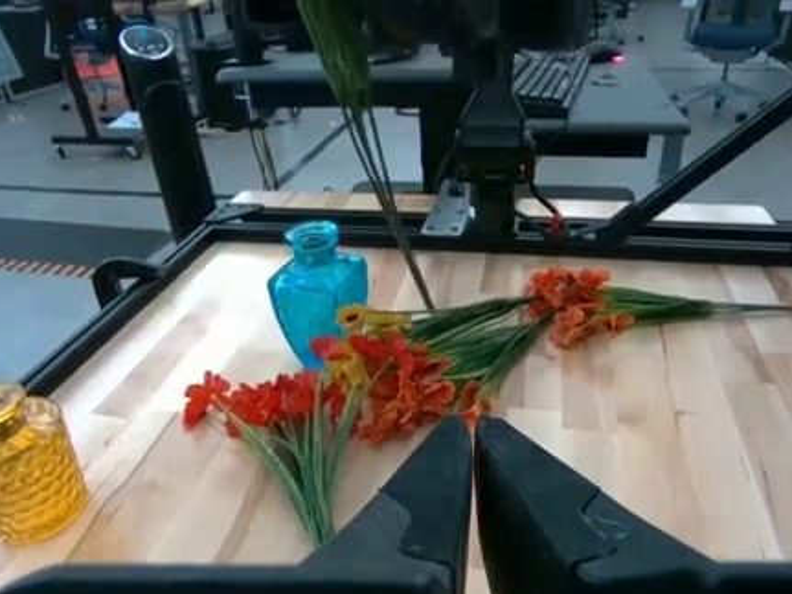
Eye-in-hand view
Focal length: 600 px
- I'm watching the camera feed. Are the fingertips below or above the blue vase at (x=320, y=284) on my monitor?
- Below.
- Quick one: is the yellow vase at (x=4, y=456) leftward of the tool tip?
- Yes.
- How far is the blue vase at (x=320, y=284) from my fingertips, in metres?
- 0.399 metres.
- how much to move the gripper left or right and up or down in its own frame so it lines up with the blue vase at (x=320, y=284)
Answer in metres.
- 0.091 metres left, 0.072 metres down.
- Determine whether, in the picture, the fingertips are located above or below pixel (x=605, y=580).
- Above.
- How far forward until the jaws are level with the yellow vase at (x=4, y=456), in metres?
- 0.217 metres.
